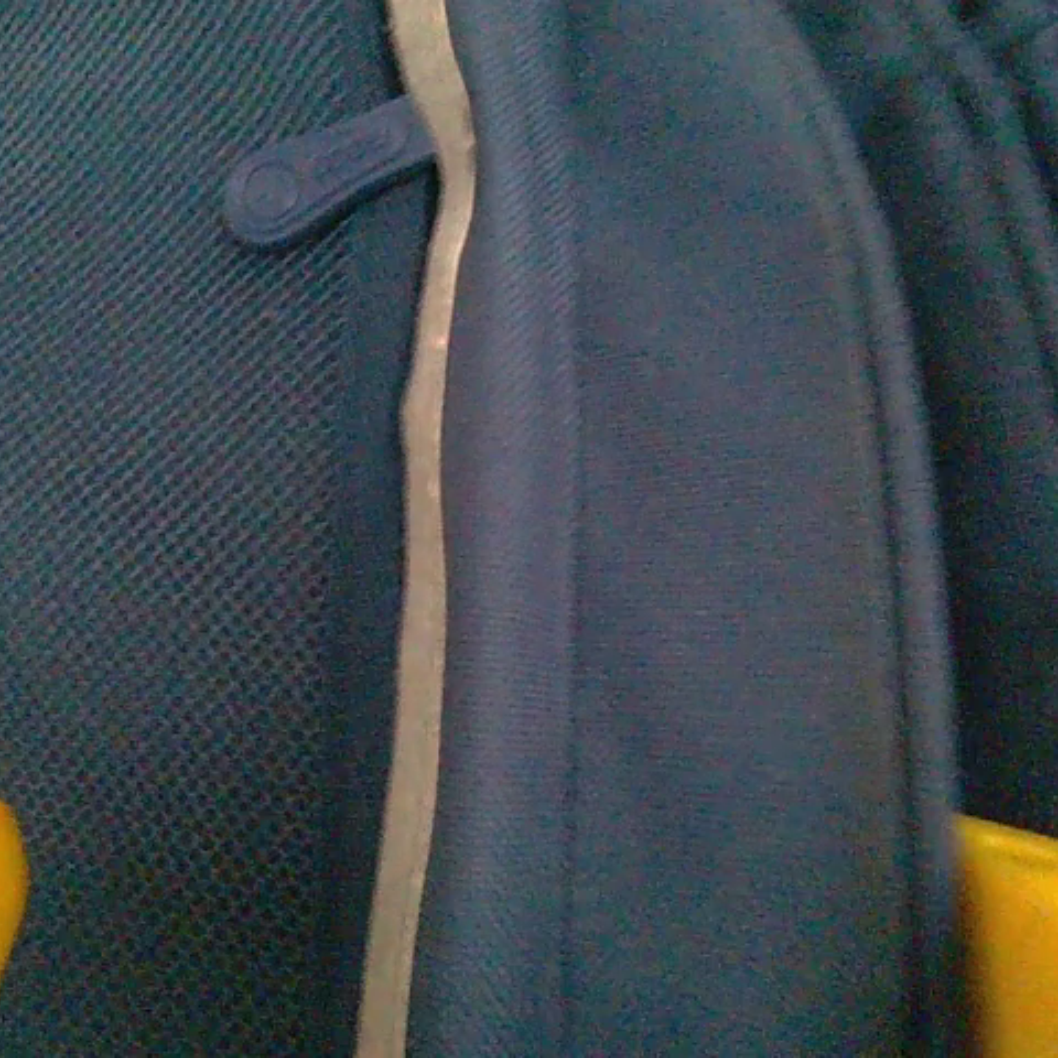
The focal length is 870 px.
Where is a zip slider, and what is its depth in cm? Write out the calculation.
Location: (289, 188)
Endpoints: (227, 220), (423, 122)
Size in pixels = √((423 − 227)² + (220 − 122)²) = 219 px
Actual size ≈ 2.8 cm
Distance from the camera = focal length × actual size / size in pixels = 870 × 2.8 / 219 = 11.1 cm
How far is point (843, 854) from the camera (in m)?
0.082
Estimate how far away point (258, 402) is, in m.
0.111
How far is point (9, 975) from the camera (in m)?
0.106
